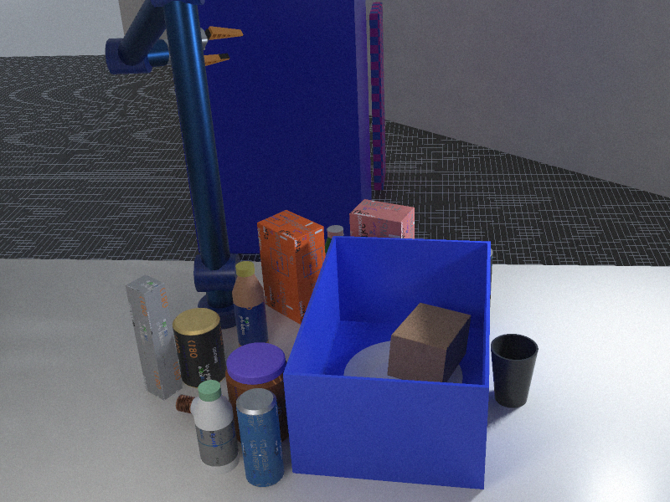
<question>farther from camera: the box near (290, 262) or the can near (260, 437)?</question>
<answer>I'd go with the box.</answer>
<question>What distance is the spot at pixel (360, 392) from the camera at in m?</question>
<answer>1.05 m, roughly.</answer>
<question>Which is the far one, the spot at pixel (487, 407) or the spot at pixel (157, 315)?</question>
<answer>I think the spot at pixel (157, 315).</answer>
